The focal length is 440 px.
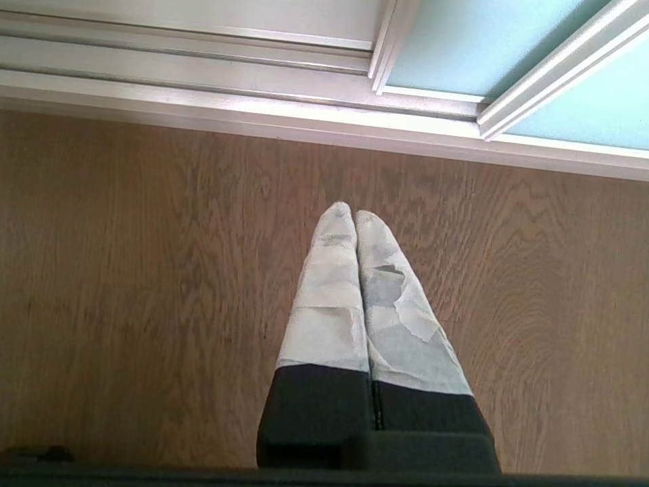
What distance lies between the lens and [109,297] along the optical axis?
0.589m

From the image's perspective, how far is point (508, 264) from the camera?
2.063ft

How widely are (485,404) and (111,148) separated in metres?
0.642

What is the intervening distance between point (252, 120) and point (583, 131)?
1.289 feet

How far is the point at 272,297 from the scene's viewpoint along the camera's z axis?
603mm

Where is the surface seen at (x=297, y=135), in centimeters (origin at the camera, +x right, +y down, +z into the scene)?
(-3.8, -14.8, 59.3)

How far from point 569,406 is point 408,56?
542 mm

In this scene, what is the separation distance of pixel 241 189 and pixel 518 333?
44.7 cm

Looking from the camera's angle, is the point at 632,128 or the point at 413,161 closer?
the point at 632,128

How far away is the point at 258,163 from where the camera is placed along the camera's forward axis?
604 millimetres

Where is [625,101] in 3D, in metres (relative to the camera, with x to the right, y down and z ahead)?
(0.277, -0.130, 0.403)

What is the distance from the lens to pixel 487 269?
2.056ft

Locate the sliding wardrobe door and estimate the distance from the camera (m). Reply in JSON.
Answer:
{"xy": [634, 109], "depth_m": 0.420}

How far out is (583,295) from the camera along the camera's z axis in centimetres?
63.8

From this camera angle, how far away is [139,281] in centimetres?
59.2

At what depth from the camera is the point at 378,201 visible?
2.012ft
